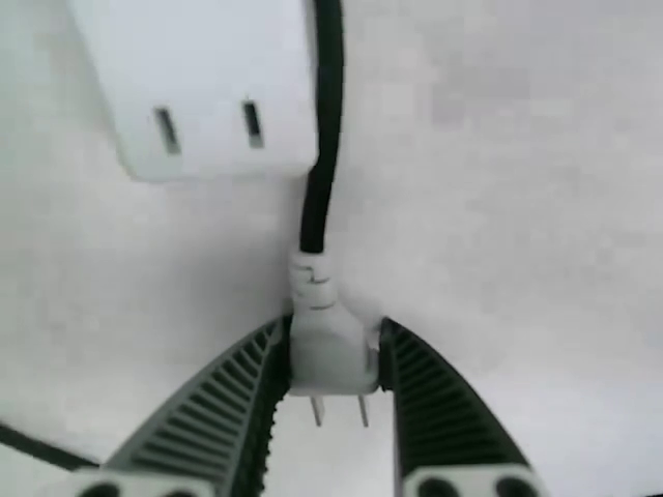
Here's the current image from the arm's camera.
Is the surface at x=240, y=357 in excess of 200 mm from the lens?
no

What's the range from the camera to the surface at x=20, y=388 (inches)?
5.9

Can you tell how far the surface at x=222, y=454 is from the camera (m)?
0.085

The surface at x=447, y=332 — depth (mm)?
136

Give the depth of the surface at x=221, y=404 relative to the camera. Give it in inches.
3.8

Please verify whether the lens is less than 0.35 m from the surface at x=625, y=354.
yes

